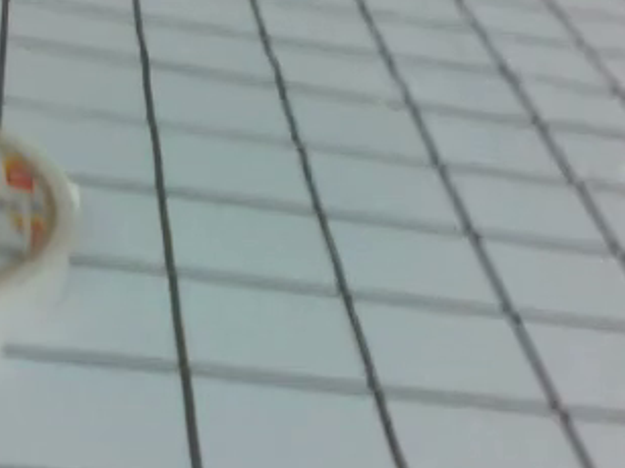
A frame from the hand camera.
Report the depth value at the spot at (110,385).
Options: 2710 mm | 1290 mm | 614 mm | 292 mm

292 mm

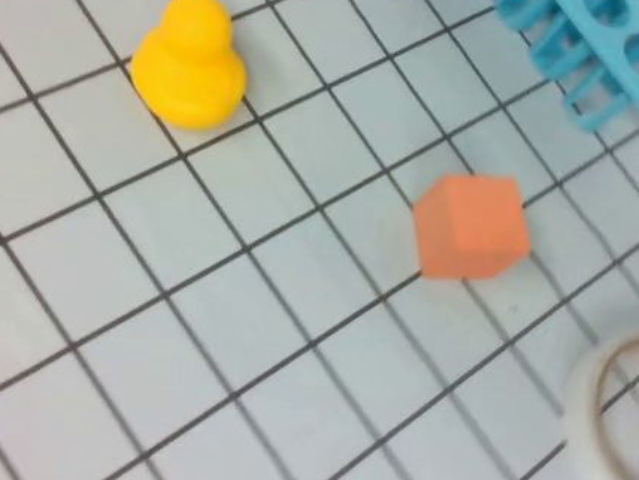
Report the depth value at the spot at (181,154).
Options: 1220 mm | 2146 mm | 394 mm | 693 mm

394 mm

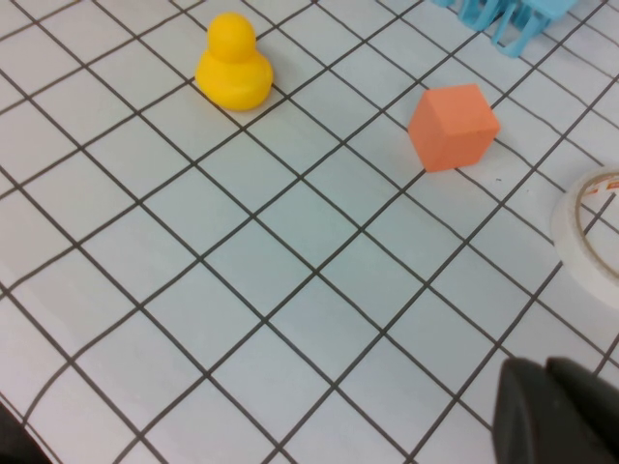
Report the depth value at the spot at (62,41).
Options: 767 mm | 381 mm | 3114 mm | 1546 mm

381 mm

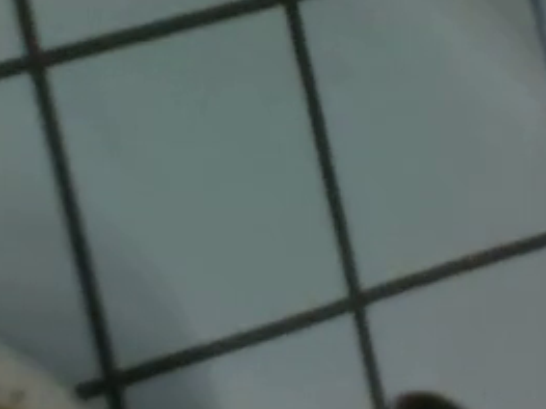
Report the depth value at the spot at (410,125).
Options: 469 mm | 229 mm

229 mm

